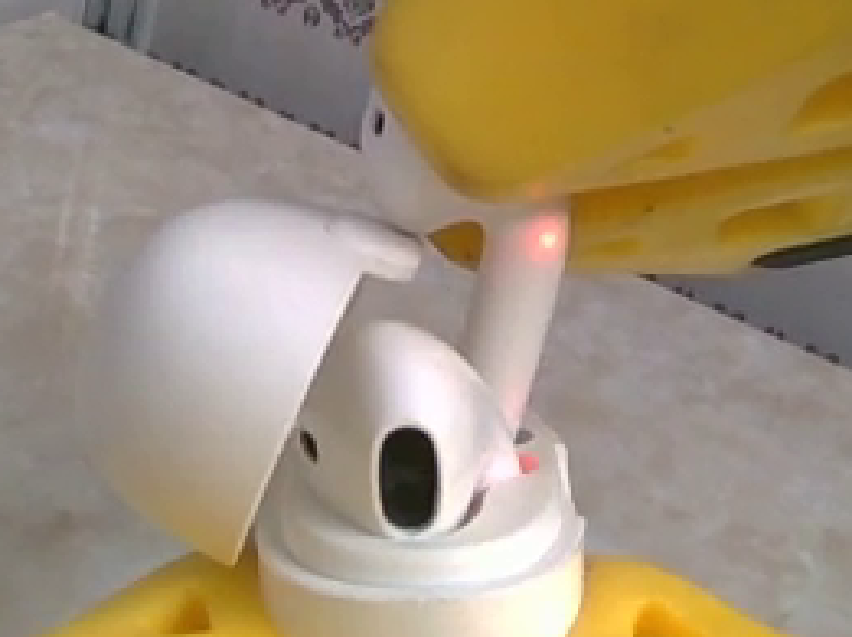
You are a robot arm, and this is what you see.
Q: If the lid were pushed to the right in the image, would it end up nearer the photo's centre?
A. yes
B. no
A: A
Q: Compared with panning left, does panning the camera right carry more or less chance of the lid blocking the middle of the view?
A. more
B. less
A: B
